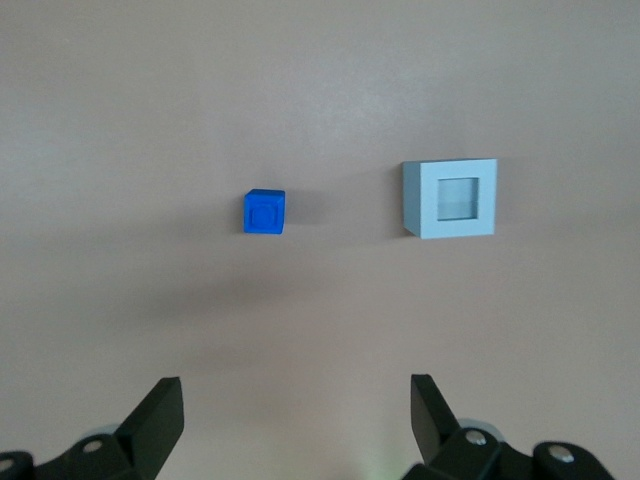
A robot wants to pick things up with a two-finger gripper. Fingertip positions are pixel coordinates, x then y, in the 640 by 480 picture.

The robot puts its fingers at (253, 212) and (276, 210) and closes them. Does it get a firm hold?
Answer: No

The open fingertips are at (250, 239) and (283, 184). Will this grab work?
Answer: Yes

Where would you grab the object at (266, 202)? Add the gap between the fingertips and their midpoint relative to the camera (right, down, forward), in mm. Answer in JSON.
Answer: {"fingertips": [[237, 211], [292, 211]], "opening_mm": 68, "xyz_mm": [-74, -36, 482]}

